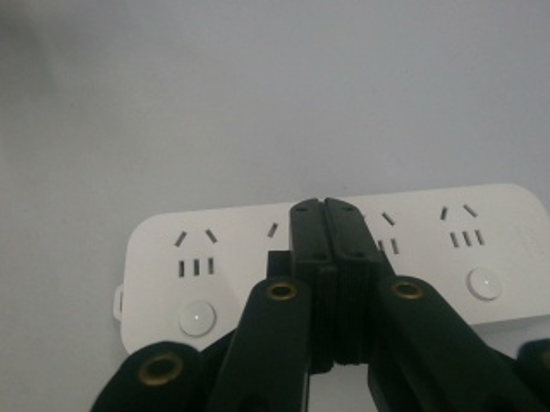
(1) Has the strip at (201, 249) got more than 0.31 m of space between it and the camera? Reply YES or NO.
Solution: NO
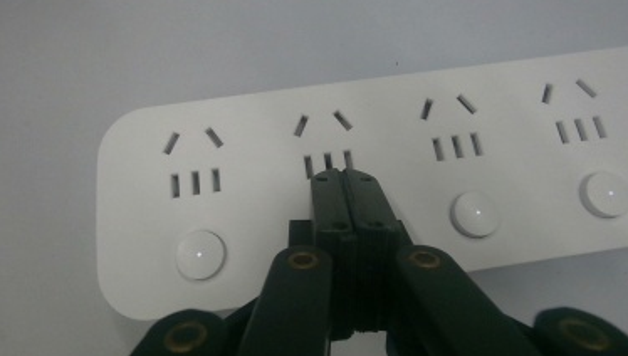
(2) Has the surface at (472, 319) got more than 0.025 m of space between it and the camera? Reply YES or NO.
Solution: YES
